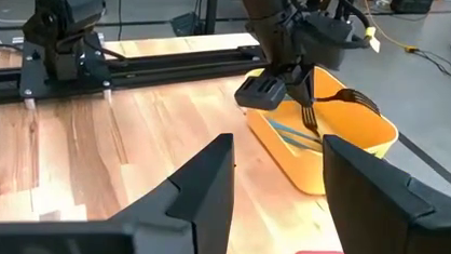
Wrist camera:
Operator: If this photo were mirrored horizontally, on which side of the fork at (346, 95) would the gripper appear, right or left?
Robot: Right
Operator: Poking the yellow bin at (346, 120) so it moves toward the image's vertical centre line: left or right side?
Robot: Right
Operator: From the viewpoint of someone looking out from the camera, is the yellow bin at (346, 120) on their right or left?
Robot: Right
